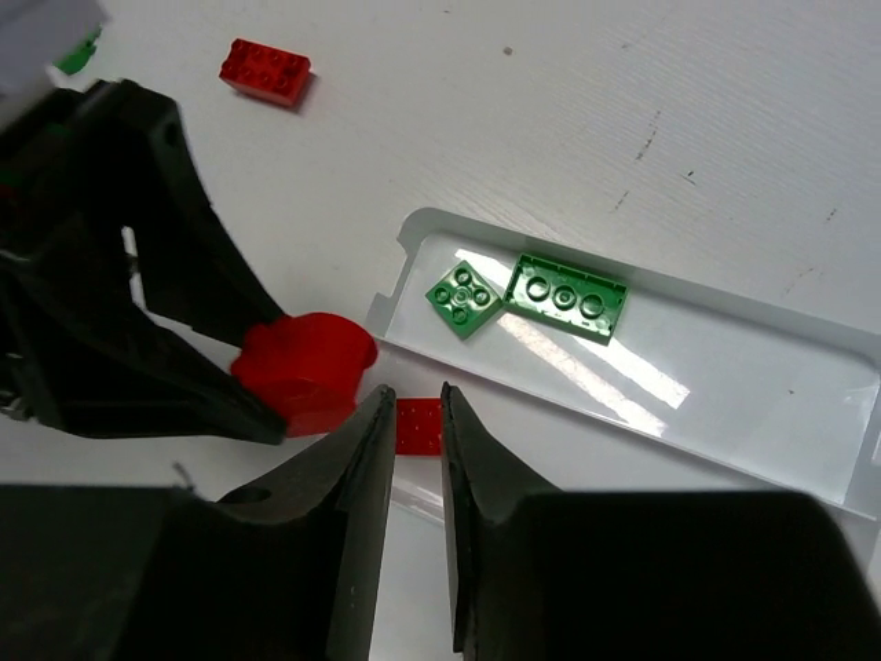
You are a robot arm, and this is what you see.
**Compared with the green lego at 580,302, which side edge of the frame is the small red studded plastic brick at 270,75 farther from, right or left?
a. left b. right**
b

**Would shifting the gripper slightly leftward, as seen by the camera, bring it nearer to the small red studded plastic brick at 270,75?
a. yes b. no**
a

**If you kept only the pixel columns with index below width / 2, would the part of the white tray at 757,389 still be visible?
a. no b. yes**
a

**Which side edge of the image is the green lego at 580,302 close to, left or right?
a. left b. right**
b

